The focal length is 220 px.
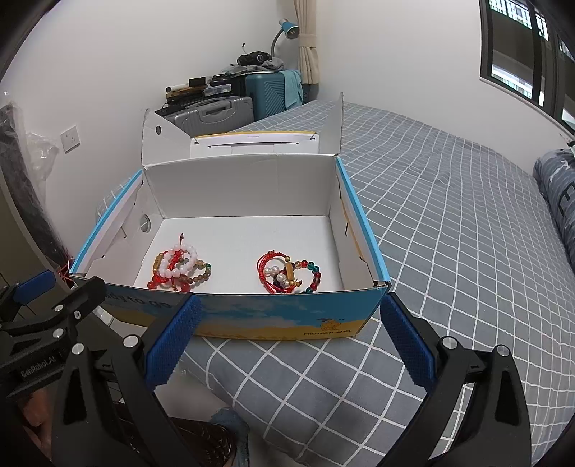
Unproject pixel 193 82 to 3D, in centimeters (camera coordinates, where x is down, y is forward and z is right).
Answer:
(-72.6, 79.5, -47.7)

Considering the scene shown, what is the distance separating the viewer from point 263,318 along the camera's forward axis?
188 mm

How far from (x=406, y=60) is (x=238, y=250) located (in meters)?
1.265

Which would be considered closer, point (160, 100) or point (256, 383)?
point (256, 383)

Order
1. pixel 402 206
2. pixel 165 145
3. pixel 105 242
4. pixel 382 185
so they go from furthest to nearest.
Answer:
pixel 382 185, pixel 402 206, pixel 165 145, pixel 105 242

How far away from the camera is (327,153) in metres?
0.426

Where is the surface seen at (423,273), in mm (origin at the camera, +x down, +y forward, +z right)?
(61, 301, 203)

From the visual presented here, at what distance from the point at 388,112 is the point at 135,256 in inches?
50.32

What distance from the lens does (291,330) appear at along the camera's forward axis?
0.211m

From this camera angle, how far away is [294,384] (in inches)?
7.68

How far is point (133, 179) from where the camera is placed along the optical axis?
0.282 meters

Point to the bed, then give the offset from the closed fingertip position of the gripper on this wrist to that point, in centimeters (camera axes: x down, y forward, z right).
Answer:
[449,216], offset (-8.0, 30.7, 37.4)

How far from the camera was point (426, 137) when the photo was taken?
2.781ft

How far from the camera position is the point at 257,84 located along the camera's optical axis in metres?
0.918

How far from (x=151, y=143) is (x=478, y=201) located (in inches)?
34.15

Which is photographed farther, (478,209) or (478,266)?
(478,209)

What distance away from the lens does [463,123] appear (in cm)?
80.0

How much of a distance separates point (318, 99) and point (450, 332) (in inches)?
57.21
